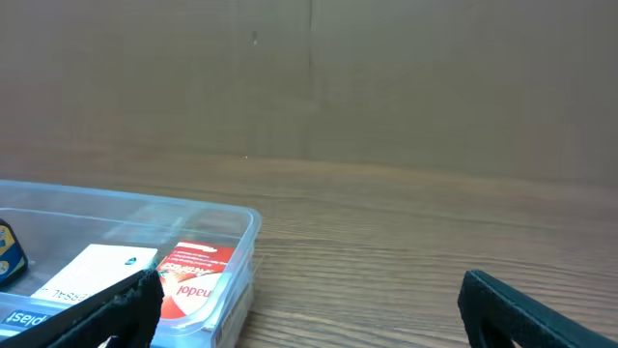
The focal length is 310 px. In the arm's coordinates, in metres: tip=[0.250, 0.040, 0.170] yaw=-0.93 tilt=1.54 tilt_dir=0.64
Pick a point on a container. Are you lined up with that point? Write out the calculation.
Container: pixel (63, 217)
Going straight down, the gripper lands: below the picture
Gap right in the picture ≈ -0.264 m
Gap up in the picture ≈ 0.207 m
Picture right, in the arm's axes = (cos(yaw), sin(yaw)) = (cos(-0.93), sin(-0.93)) = (0.598, -0.802)
Picture up, in the arm's axes = (-sin(yaw), cos(yaw)) = (0.802, 0.598)
Move = gap right * picture right + gap up * picture up = -0.264 * (0.598, -0.802) + 0.207 * (0.802, 0.598) = (0.008, 0.336) m
New position = tip + move = (0.250, 0.040) + (0.008, 0.336) = (0.258, 0.376) m
Distance to move = sqrt(0.008^2 + 0.336^2) = 0.336 m
Lined up (within 0.02 m)? 0.336 >= 0.02, so no
